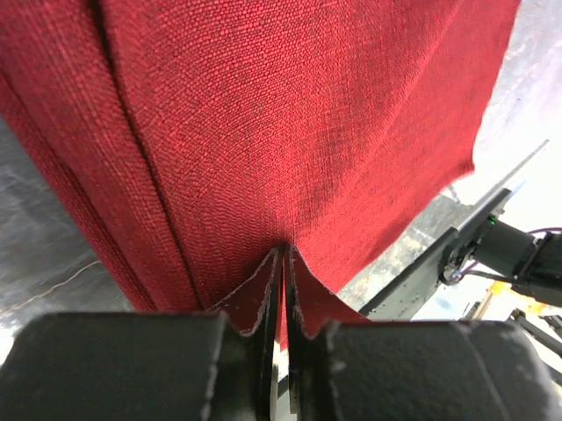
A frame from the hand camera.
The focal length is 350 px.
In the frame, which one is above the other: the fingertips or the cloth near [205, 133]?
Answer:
the cloth near [205, 133]
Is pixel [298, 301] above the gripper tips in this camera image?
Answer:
no
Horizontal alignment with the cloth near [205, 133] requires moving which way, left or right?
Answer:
left
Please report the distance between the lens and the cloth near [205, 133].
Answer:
3.6 inches
